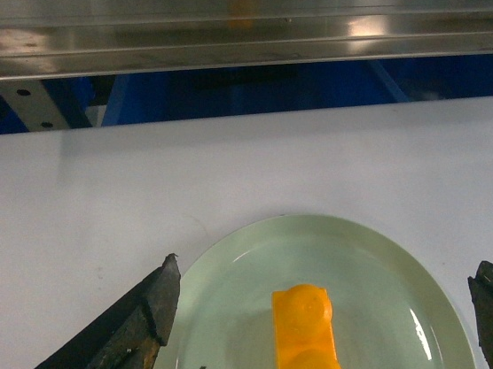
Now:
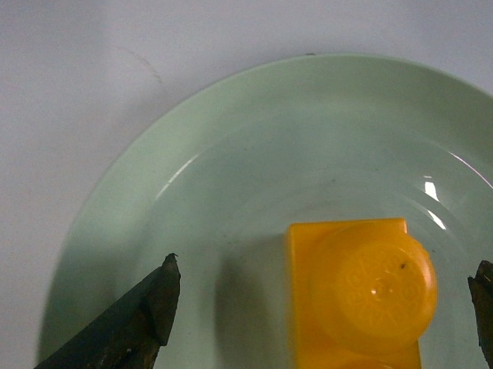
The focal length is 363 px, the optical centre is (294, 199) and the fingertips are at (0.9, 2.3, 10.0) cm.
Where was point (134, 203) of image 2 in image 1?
[192, 293]
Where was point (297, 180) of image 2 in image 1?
[277, 279]
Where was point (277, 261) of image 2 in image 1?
[268, 324]
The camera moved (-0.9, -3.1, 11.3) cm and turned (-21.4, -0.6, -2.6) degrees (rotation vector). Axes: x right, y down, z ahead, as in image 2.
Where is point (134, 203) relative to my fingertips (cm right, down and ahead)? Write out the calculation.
Match in image 1: (192, 293)
Lens distortion: small
Corrected for the turn = (192, 293) rotated by (21.4, 0.6, 2.6) degrees = (197, 151)
Shift in x = 197 - 134 = 63 px
Pixels from centre = 197 - 294 = -97 px
Depth = (focal length * move right - pixels from centre * move ahead) / shift = (363 * (-0.9) - (-97) * 11.3) / 63 = (-326.7 - (-1096.1)) / 63 = 769.4 / 63 = 12.2 cm
Right of the camera = (x - centre x) * depth / focal length = (134 - 294) * 12.2 / 363 = -5.4 cm
Down from the camera = (y - centre y) * depth / focal length = (203 - 199) * 12.2 / 363 = 0.1 cm
From the fingertips = (right, down, depth) - fingertips = (-5.4, 0.1, 12.2) - (0.9, 2.3, 10.0) = (-6.3, -2.2, 2.2) cm
Between the fingers? no
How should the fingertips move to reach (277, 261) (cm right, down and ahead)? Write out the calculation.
Match in image 1: (268, 324)
Lens distortion: small
Corrected for the turn = (268, 324) rotated by (21.4, 0.6, 2.6) degrees = (271, 183)
Shift in y = 183 - 261 = -78 px
Pixels from centre = 183 - 199 = -16 px
Depth = (focal length * move down - pixels from centre * move ahead) / shift = (363 * (-3.1) - (-16) * 11.3) / (-78) = (-1125.3 - (-180.8)) / (-78) = -944.5 / (-78) = 12.1 cm
Right of the camera = (x - centre x) * depth / focal length = (277 - 294) * 12.1 / 363 = -0.6 cm
Down from the camera = (y - centre y) * depth / focal length = (261 - 199) * 12.1 / 363 = 2.1 cm
From the fingertips = (right, down, depth) - fingertips = (-0.6, 2.1, 12.1) - (0.9, 2.3, 10.0) = (-1.5, -0.2, 2.1) cm
Between the fingers? no
